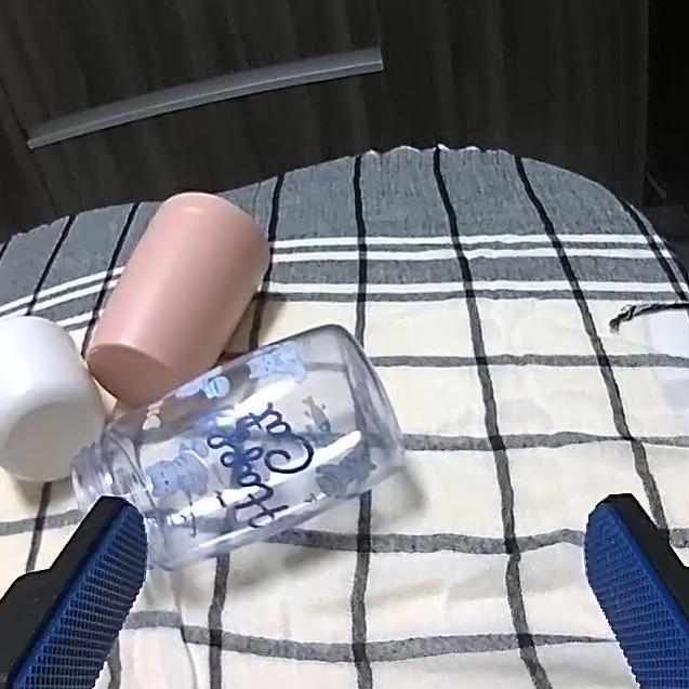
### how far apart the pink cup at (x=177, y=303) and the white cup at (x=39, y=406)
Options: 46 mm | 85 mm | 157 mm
85 mm

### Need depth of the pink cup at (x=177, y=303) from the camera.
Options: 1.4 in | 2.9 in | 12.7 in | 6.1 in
12.7 in

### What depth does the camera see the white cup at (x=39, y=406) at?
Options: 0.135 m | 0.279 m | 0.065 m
0.279 m

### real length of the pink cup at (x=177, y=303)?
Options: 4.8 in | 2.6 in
4.8 in

